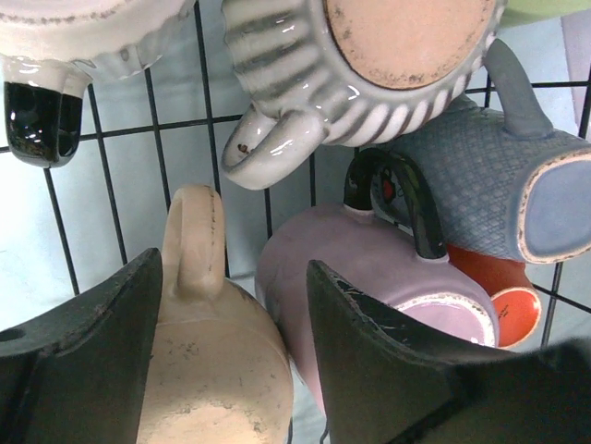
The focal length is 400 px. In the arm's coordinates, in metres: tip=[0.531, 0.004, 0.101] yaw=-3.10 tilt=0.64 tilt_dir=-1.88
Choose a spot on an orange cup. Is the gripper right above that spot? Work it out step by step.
Orange cup: pixel (496, 273)
Going straight down, the gripper lands at: (199, 214)
Gap right in the picture ≈ 0.139 m
Gap up in the picture ≈ -0.023 m
Picture right, in the arm's axes = (cos(yaw), sin(yaw)) = (cos(-3.10), sin(-3.10)) = (-0.999, -0.042)
Picture up, in the arm's axes = (-sin(yaw), cos(yaw)) = (0.042, -0.999)
Move = gap right × picture right + gap up × picture up = 0.139 × (-0.999, -0.042) + (-0.023) × (0.042, -0.999) = (-0.140, 0.017) m
Target = tip + move = (0.531, 0.004) + (-0.140, 0.017) = (0.391, 0.021) m
Length of the move = √((-0.140)² + 0.017²) = 0.141 m
Lined up (within 0.02 m)? 0.141 ≥ 0.02, so no
